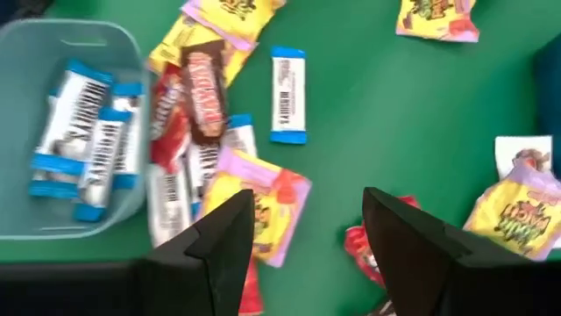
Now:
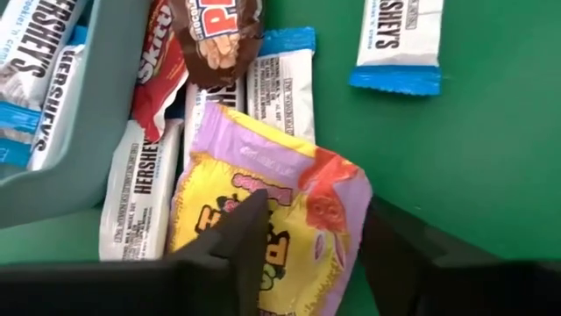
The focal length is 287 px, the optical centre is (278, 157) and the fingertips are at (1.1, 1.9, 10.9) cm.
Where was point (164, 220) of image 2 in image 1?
[189, 213]
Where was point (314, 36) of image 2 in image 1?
[251, 118]
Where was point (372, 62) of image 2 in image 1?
[279, 129]
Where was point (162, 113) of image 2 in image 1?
[176, 158]
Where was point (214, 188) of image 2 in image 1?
[230, 189]
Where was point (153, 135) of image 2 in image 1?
[172, 170]
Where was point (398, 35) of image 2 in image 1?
[288, 118]
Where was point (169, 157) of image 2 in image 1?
[184, 181]
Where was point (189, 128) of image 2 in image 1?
[193, 166]
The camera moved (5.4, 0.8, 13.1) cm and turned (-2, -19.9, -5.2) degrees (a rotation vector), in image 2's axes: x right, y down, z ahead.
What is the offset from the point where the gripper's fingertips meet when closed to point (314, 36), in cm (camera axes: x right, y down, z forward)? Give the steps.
In image 1: (251, 118)
Lens distortion: small
Without the rotation = (251, 118) rotated by (2, 19.9, 5.2) degrees = (357, 109)
Shift in y = 109 - 36 = 73 px
Pixels from centre = 109 - 157 = -48 px
Depth = (focal length · move down - pixels from centre · move ahead) / shift = (287 · 0.8 - (-48) · 13.1) / 73 = (229.6 - (-628.8)) / 73 = 858.4 / 73 = 11.8 cm
Right of the camera = (x - centre x) · depth / focal length = (314 - 278) · 11.8 / 287 = 1.5 cm
Down from the camera = (y - centre y) · depth / focal length = (36 - 157) · 11.8 / 287 = -5.0 cm
From the fingertips = (right, down, depth) - fingertips = (1.5, -5.0, 11.8) - (1.1, 1.9, 10.9) = (0.4, -6.9, 0.9) cm
Between the fingers? no
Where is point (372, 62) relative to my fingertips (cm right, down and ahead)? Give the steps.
In image 1: (279, 129)
Lens distortion: small
Without the rotation = (279, 129) rotated by (2, 19.9, 5.2) degrees = (386, 122)
Shift in y = 122 - 62 = 60 px
Pixels from centre = 122 - 157 = -35 px
Depth = (focal length · move down - pixels from centre · move ahead) / shift = (287 · 0.8 - (-35) · 13.1) / 60 = (229.6 - (-458.5)) / 60 = 688.1 / 60 = 11.5 cm
Right of the camera = (x - centre x) · depth / focal length = (372 - 278) · 11.5 / 287 = 3.8 cm
Down from the camera = (y - centre y) · depth / focal length = (62 - 157) · 11.5 / 287 = -3.8 cm
From the fingertips = (right, down, depth) - fingertips = (3.8, -3.8, 11.5) - (1.1, 1.9, 10.9) = (2.7, -5.7, 0.6) cm
Between the fingers? no
